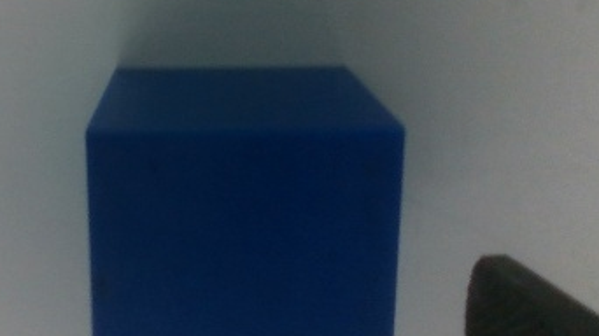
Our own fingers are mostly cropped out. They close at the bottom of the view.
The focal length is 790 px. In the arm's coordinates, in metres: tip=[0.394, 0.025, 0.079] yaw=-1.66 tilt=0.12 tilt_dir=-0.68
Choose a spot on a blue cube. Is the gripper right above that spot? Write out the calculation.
Blue cube: pixel (244, 156)
Where the gripper would land: (208, 258)
Gap right in the picture: about 0.007 m
Gap up in the picture: about 0.018 m
Picture right, in the arm's axes = (cos(yaw), sin(yaw)) = (cos(-1.66), sin(-1.66)) = (-0.089, -0.996)
Picture up, in the arm's axes = (-sin(yaw), cos(yaw)) = (0.996, -0.089)
Move = gap right * picture right + gap up * picture up = 0.007 * (-0.089, -0.996) + 0.018 * (0.996, -0.089) = (0.017, -0.009) m
New position = tip + move = (0.394, 0.025) + (0.017, -0.009) = (0.411, 0.016) m
Distance to move = sqrt(0.017^2 + (-0.009)^2) = 0.019 m
Lined up (within 0.02 m)? 0.019 < 0.02, so yes
